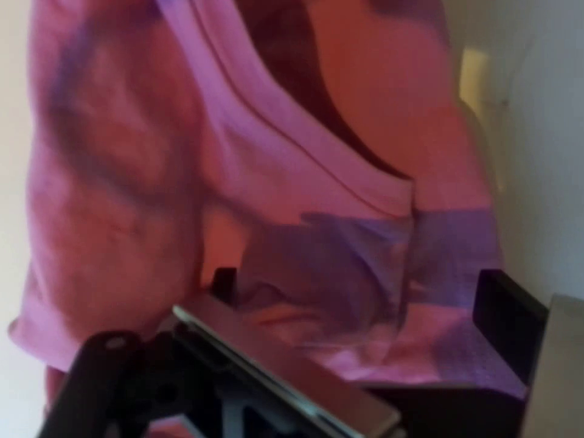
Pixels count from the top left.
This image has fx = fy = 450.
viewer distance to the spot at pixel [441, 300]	17cm
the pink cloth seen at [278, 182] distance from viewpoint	16cm
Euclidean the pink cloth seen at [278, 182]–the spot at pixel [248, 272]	4cm
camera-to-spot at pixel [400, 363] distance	17cm
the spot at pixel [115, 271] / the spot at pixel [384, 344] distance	10cm
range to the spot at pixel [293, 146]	15cm
